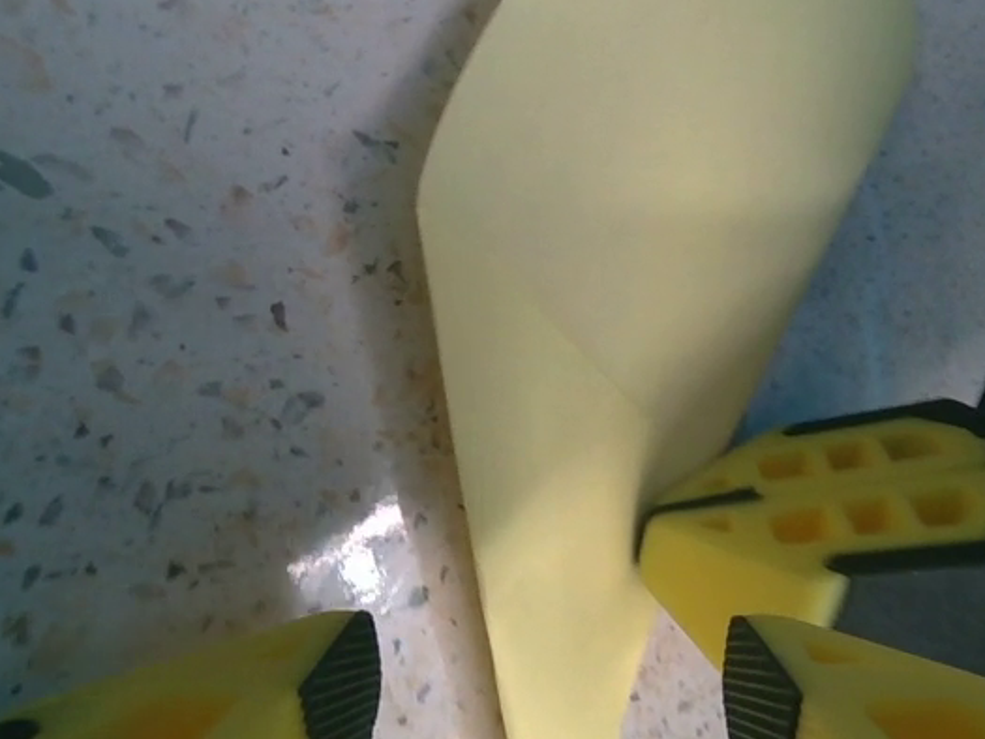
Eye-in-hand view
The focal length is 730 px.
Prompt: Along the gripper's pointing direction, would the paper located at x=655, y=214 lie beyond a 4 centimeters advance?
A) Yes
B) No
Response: A) Yes

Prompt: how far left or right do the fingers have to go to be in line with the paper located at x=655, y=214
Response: 18 millimeters right

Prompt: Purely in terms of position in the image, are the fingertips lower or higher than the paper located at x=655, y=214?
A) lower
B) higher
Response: A) lower

